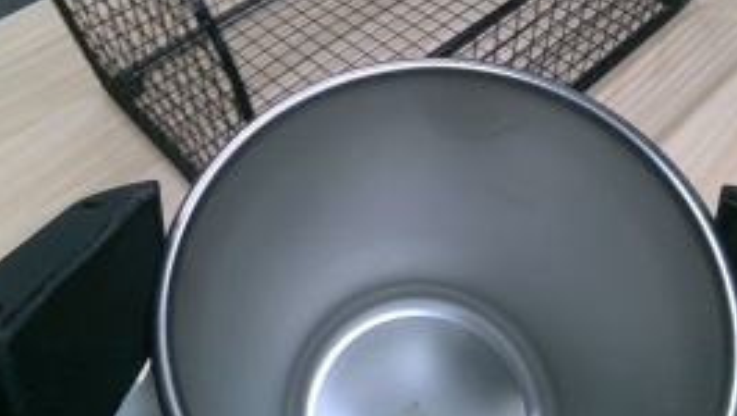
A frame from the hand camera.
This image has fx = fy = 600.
- the spot at pixel column 610, row 18 z distance from camera (cm): 37.4
- the spot at pixel column 458, row 287 depth from viewpoint (cm): 11.8
- camera depth of the spot at pixel column 347, row 59 (cm): 36.8
- farther object (the spot at pixel column 599, row 87 | the spot at pixel column 469, row 34): spot at pixel column 599, row 87
- the spot at pixel column 671, row 112 distance to camera (cm): 32.6
- camera depth of the spot at pixel column 23, row 131 (cm): 35.3
- Euclidean distance the spot at pixel column 610, row 18 to the spot at pixel column 458, row 287 (cm): 32.1
